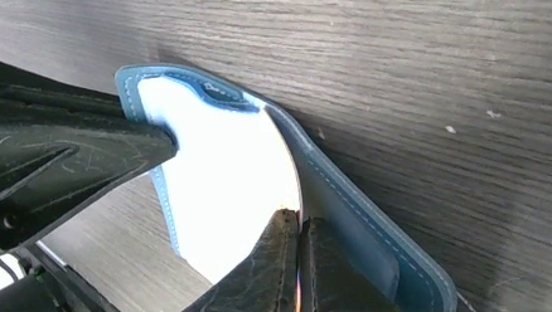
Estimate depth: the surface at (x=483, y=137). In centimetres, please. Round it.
approx. 12 cm
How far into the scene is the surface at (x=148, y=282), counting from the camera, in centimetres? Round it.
approx. 34 cm
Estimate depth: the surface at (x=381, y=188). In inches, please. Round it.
approx. 6 in
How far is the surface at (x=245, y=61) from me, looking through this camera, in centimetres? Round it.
approx. 18 cm
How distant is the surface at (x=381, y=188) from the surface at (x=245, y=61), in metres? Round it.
approx. 0.06 m
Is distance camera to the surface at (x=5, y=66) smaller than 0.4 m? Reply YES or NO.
YES
